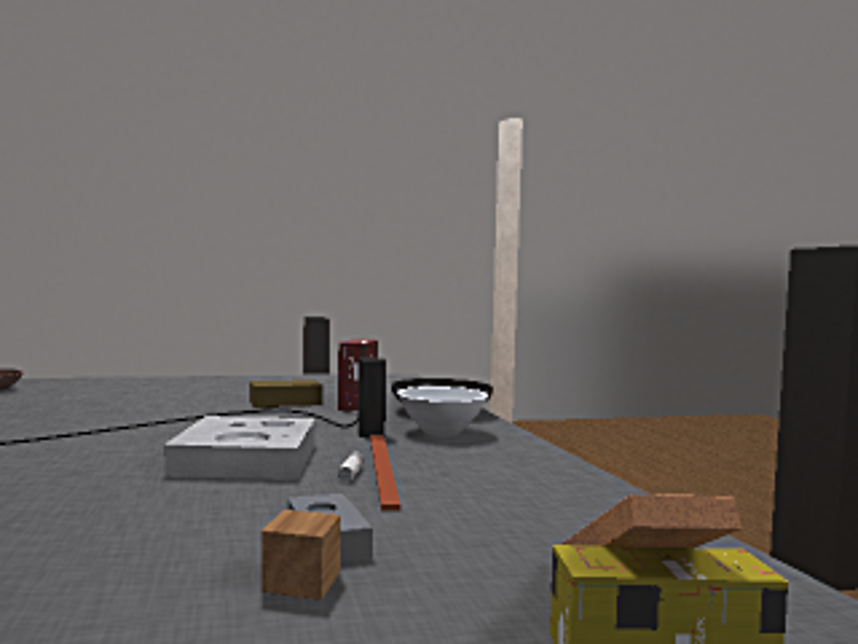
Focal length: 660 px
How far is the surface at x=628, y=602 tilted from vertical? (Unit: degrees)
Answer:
0 degrees
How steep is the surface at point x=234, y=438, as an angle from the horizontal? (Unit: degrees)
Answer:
2 degrees
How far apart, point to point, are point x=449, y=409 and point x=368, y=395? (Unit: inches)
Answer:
3.5 inches
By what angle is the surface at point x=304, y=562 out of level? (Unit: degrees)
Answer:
90 degrees
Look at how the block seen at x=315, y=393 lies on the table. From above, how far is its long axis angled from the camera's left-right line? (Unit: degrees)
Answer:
22 degrees
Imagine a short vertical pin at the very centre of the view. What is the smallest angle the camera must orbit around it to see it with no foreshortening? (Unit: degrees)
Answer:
3 degrees
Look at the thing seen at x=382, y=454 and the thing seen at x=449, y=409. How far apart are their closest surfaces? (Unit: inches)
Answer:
1.6 inches
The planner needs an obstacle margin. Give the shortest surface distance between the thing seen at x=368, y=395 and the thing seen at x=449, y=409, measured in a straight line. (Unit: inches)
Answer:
0.6 inches
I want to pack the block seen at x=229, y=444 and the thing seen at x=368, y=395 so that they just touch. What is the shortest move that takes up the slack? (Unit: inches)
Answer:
2.5 inches
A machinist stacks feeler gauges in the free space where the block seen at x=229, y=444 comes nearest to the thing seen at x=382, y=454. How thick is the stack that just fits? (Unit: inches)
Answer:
2.3 inches
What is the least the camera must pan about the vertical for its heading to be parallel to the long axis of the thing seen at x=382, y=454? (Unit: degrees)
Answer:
7 degrees
